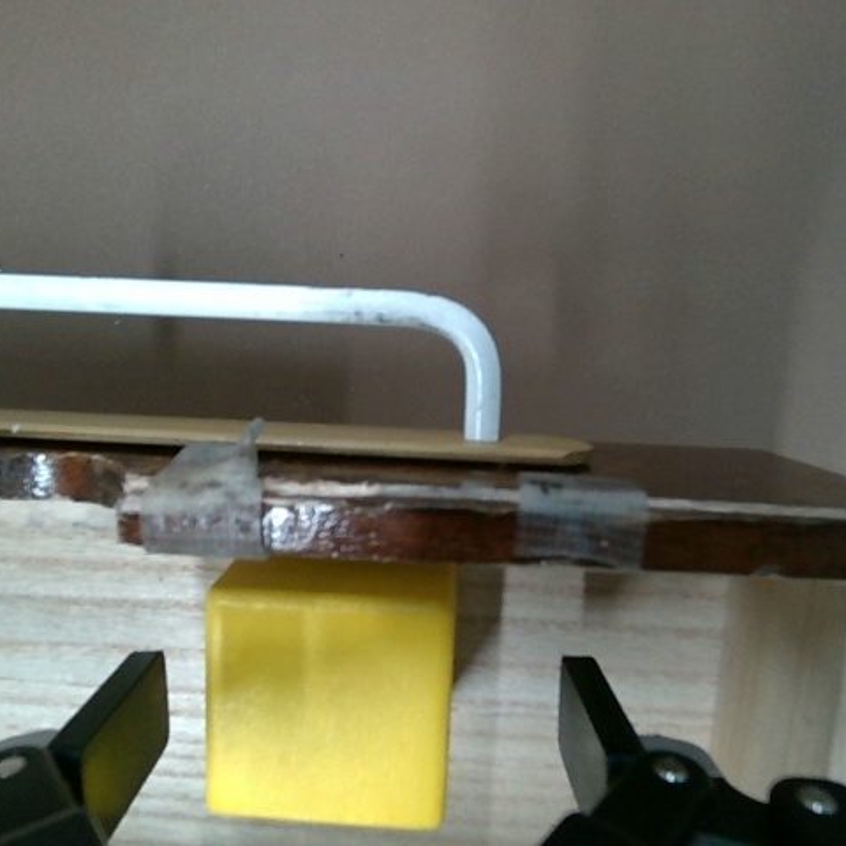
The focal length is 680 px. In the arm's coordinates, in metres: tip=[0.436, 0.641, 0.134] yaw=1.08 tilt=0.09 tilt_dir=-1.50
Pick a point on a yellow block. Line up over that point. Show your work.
Yellow block: at (332, 691)
Where the gripper would land: (370, 674)
Error right in the image: about -0.003 m
Error up in the image: about 0.011 m (as if seen from straight overhead; perspective puts the point's pixel below the landing spot)
Image right, in the arm's axes = (cos(yaw), sin(yaw)) = (cos(1.08), sin(1.08)) = (0.471, 0.882)
Image up, in the arm's axes = (-sin(yaw), cos(yaw)) = (-0.882, 0.471)
Move = error right * image right + error up * image up = -0.003 * (0.471, 0.882) + 0.011 * (-0.882, 0.471) = (-0.011, 0.003) m
New position = tip + move = (0.436, 0.641) + (-0.011, 0.003) = (0.425, 0.644) m
Length of the move = sqrt((-0.011)^2 + 0.003^2) = 0.011 m
Already lined up (within 0.02 m)? 0.011 < 0.02, so yes
